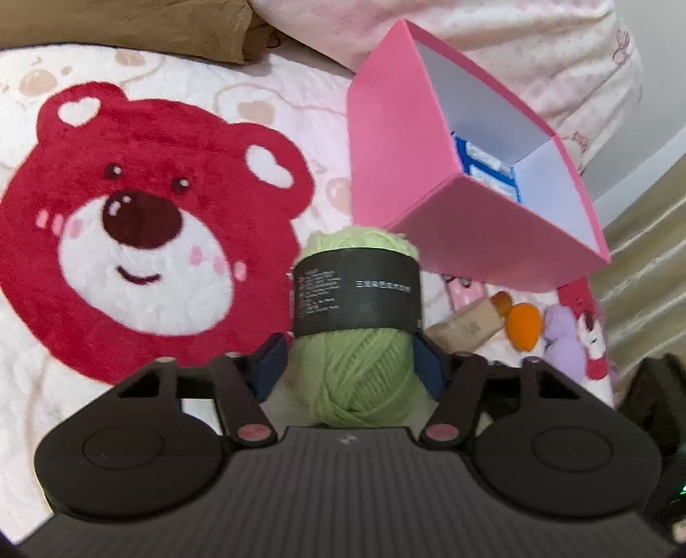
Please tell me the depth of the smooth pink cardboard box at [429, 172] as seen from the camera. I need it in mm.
171
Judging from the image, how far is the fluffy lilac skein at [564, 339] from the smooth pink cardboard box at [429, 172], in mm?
291
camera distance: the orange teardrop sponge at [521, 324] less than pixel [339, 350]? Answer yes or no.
no
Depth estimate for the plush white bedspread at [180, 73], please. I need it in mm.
209
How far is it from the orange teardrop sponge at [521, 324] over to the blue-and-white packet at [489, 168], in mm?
215
